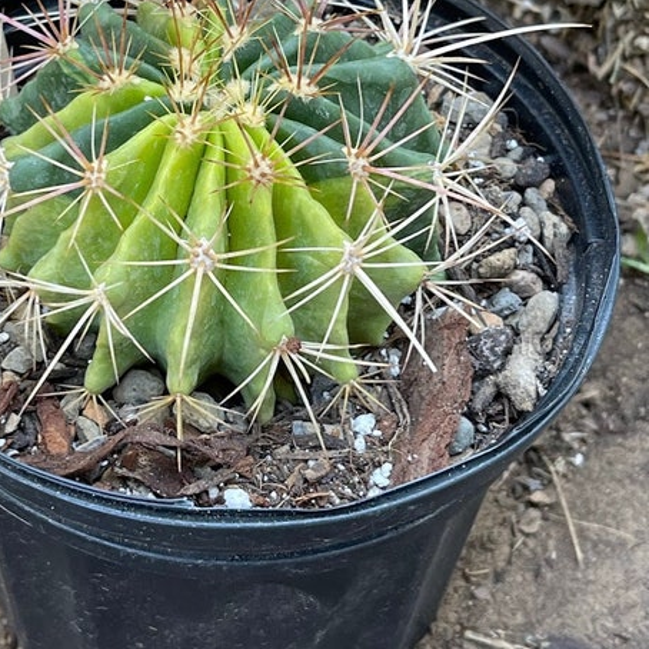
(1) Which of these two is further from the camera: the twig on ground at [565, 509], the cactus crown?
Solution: the twig on ground
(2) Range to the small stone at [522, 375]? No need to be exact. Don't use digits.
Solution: thirty-seven centimetres
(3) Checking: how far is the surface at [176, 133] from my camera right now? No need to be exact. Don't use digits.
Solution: thirty-four centimetres
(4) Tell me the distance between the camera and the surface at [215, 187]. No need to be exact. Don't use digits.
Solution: thirty-four centimetres
